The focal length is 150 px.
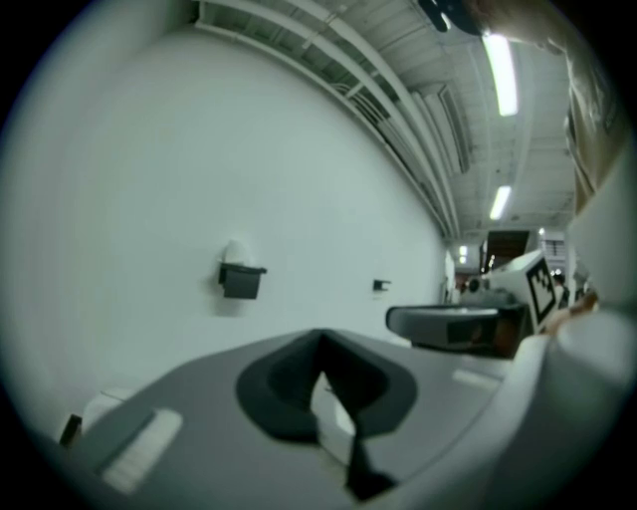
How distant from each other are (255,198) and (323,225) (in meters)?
0.41

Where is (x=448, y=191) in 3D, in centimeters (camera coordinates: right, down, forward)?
(182.3, -89.2, 163.9)

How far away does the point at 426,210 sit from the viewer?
7.557 feet

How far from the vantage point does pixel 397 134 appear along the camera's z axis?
45.07 inches

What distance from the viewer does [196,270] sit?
483 mm

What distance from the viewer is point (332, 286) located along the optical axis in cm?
92.5

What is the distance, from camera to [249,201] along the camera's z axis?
0.61 meters

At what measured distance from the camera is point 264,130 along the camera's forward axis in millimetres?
614

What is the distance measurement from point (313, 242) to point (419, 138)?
151.1 centimetres

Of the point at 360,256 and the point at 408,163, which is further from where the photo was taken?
the point at 408,163

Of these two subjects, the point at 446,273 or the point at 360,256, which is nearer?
the point at 360,256

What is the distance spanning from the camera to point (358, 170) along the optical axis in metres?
1.07

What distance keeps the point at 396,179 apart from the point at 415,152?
38.2cm

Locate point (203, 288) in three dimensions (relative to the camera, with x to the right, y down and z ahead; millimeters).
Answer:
(-455, 132, 500)

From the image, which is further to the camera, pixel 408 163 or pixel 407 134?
pixel 408 163

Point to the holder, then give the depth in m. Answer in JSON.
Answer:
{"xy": [242, 280], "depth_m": 0.514}

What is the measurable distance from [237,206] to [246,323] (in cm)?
51.3

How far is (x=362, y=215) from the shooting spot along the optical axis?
110.3cm
